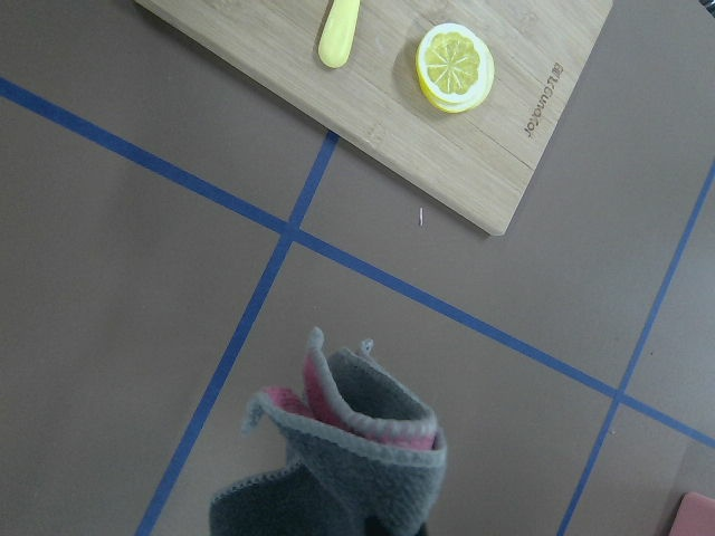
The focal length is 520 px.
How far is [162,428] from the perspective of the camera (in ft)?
1.206

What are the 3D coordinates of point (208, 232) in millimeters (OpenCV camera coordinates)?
(-105, -27, 365)

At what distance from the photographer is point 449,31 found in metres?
0.383

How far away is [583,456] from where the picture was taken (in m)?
0.532

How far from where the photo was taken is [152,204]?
349 millimetres

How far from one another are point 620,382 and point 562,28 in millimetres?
352

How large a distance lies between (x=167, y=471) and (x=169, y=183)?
204mm

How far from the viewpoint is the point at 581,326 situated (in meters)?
0.511

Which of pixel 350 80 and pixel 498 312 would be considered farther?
pixel 498 312

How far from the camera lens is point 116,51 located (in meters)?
0.331

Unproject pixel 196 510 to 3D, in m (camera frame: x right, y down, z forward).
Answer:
(-0.120, 0.177, 0.383)

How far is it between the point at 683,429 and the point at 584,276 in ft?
0.804

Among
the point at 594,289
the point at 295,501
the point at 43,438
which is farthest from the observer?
the point at 594,289

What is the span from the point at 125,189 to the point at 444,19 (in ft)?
0.876

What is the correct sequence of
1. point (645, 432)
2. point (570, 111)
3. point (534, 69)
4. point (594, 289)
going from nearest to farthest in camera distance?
point (534, 69), point (570, 111), point (594, 289), point (645, 432)

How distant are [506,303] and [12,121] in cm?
39.8

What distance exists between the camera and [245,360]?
0.385 m

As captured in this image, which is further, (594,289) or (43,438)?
(594,289)

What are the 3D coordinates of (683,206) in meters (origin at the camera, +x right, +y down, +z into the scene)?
(0.344, -0.069, 0.549)

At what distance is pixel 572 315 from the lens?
1.657ft

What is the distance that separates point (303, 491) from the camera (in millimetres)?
174

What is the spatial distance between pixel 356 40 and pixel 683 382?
51.0 centimetres

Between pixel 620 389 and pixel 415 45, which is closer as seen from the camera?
pixel 415 45
